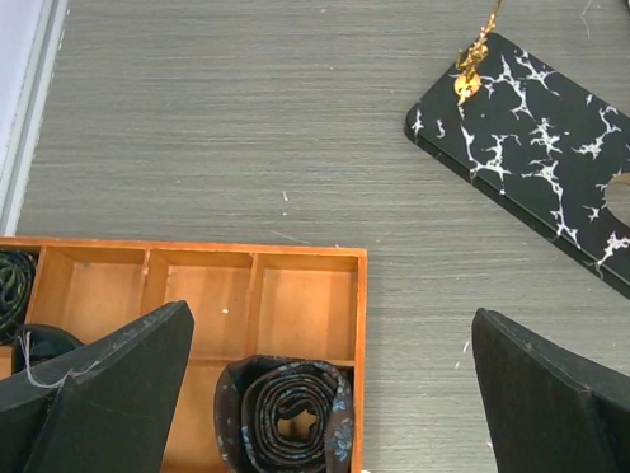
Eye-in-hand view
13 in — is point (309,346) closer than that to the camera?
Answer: No
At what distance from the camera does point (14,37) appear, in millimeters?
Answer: The depth is 558 mm.
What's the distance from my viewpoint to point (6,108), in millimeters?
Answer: Approximately 546 mm.
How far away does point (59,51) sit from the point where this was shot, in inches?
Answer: Approximately 20.8 in.
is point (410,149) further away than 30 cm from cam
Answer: Yes
